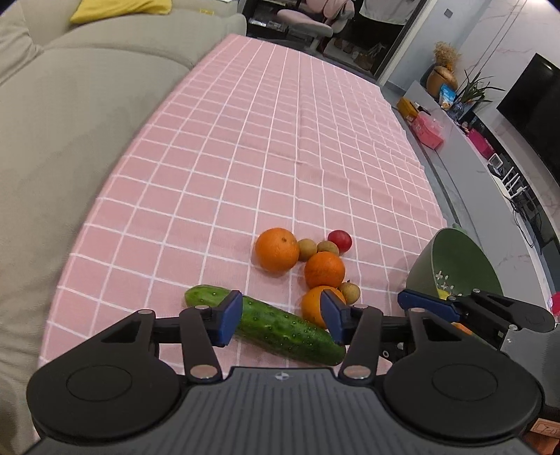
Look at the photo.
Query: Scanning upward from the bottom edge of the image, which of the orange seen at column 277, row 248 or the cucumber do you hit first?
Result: the cucumber
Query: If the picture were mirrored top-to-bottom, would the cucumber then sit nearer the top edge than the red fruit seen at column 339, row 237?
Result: yes
